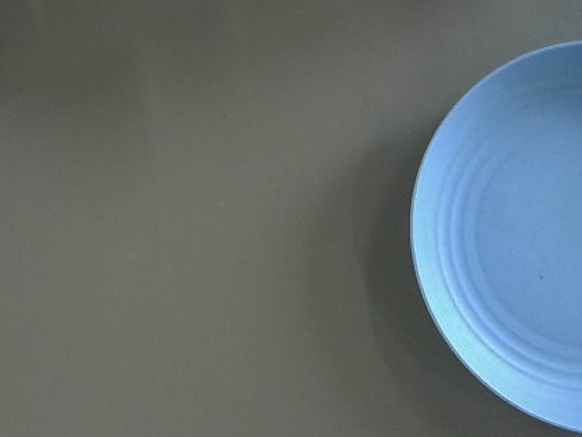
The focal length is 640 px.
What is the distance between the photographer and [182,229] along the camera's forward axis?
383 mm

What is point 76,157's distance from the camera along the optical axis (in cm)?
38.5

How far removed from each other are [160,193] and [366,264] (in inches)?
5.14

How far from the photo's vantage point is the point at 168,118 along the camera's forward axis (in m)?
0.391

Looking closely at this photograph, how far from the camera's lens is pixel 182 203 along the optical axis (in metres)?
0.385

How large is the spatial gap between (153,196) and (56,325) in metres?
0.095

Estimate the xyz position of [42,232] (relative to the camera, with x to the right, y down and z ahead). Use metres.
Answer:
(-0.149, 0.008, 0.379)

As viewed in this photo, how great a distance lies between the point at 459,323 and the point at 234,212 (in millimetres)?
144

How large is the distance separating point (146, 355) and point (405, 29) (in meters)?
0.253

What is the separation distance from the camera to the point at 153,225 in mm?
383

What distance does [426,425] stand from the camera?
376 mm

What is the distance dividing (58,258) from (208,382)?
0.377ft

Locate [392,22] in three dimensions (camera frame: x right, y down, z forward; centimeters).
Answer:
(6.3, -12.1, 40.3)

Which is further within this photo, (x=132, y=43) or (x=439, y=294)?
(x=132, y=43)

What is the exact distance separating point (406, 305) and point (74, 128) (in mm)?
227

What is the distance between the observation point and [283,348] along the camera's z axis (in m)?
0.377

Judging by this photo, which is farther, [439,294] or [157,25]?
[157,25]

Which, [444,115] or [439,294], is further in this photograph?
[444,115]

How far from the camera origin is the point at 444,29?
0.405 m

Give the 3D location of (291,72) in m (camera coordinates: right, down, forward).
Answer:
(0.000, -0.090, 0.397)

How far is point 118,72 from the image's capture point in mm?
392
